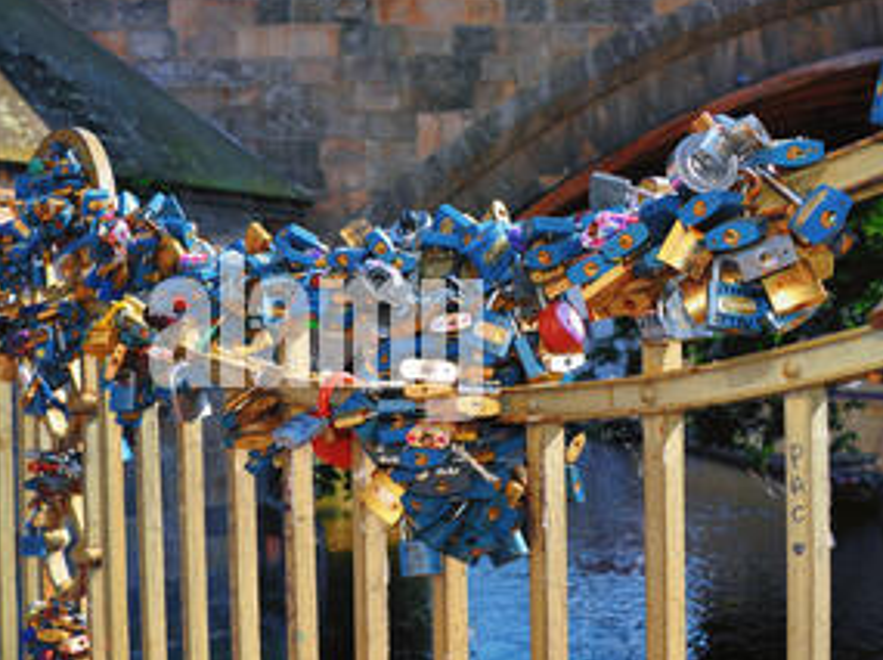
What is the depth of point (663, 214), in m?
1.46
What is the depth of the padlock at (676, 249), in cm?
141.2
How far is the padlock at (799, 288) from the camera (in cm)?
137.6
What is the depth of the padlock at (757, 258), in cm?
137.1
